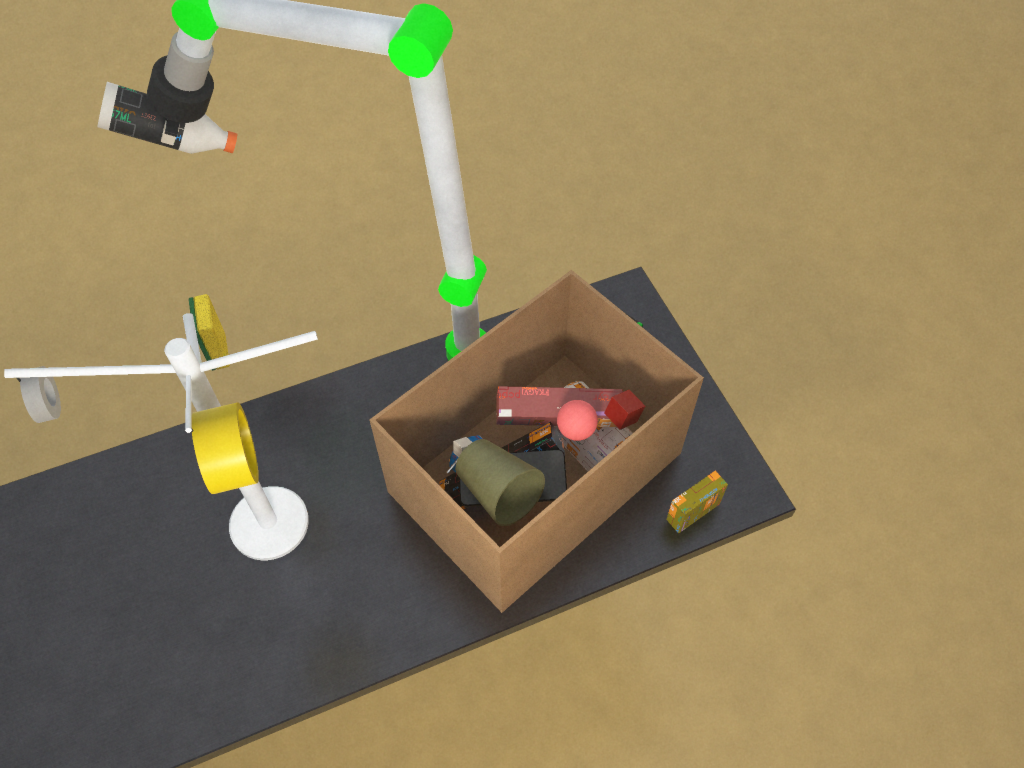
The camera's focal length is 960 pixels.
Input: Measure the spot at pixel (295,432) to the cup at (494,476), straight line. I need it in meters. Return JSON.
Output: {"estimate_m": 0.43}
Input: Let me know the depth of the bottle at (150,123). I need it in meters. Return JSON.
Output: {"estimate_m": 1.34}
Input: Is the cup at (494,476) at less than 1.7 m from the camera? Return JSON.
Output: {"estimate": true}
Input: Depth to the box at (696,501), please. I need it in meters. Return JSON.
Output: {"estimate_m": 1.39}
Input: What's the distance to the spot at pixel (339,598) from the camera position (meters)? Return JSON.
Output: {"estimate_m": 1.38}
